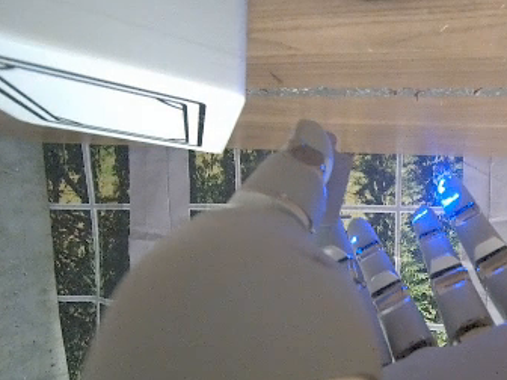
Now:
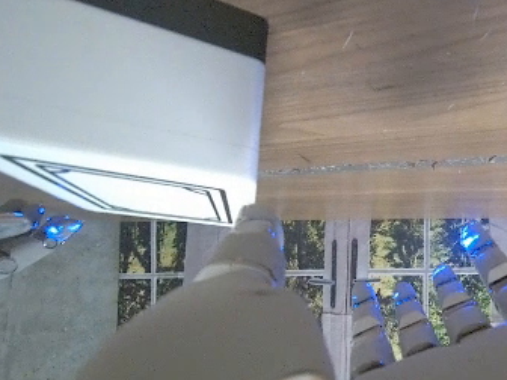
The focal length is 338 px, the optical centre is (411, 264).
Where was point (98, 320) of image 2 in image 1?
[30, 255]
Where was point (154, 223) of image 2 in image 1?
[87, 147]
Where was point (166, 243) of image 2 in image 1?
[104, 170]
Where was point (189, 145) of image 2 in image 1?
[165, 46]
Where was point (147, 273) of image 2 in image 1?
[84, 204]
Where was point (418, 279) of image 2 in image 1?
[390, 217]
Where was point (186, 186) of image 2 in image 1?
[160, 96]
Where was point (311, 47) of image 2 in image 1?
out of view
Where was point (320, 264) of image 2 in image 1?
hidden
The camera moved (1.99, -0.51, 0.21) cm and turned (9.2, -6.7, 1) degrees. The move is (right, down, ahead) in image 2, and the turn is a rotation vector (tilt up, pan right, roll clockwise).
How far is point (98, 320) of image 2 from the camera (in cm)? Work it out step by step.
Match in image 1: (30, 255)
Lens distortion: small
Corrected for the turn = (30, 255) rotated by (-9.2, 6.7, -1) degrees = (107, 313)
Disparity in x = 107 - 98 = 9 px, too small to triangulate
Depth ≈ 83.9 cm
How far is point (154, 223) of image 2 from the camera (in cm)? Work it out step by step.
Match in image 1: (87, 147)
Lens distortion: small, but non-square pixels can throw off triangulation
Depth ≈ 84.9 cm
